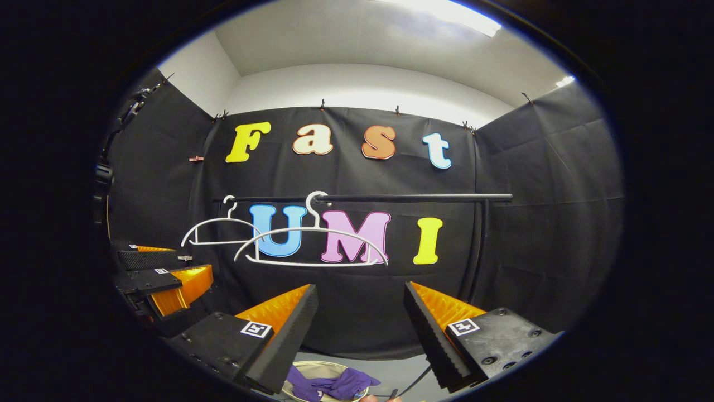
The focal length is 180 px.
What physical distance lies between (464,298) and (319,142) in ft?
4.818

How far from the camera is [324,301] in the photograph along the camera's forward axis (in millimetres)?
833

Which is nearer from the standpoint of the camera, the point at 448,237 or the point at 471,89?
the point at 448,237

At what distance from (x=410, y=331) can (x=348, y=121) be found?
1632 mm

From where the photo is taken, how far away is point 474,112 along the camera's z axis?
1.396 meters

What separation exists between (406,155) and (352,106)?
0.594 metres

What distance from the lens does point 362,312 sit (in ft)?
2.793

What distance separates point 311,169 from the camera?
0.946 metres

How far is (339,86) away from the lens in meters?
1.175

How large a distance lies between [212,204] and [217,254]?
0.333 meters

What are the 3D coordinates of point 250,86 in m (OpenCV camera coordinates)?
(-0.958, -1.199, 1.014)

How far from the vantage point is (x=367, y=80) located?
1.236 meters

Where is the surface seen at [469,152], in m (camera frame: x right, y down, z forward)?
(0.814, -0.443, 1.078)

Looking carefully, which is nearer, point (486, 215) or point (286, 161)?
point (486, 215)

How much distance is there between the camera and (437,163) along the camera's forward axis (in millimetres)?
1019

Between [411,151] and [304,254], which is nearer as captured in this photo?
[304,254]

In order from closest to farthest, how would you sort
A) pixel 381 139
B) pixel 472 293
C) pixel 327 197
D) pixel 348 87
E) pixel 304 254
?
1. pixel 472 293
2. pixel 327 197
3. pixel 304 254
4. pixel 381 139
5. pixel 348 87

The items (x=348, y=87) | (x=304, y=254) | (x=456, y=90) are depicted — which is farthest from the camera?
(x=456, y=90)

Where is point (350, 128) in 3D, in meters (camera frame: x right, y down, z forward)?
(-0.053, -0.545, 1.019)

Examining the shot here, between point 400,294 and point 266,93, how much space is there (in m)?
1.899

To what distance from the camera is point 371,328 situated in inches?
33.40

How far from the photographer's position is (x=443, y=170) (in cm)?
102.4

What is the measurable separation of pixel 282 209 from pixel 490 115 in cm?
243.0
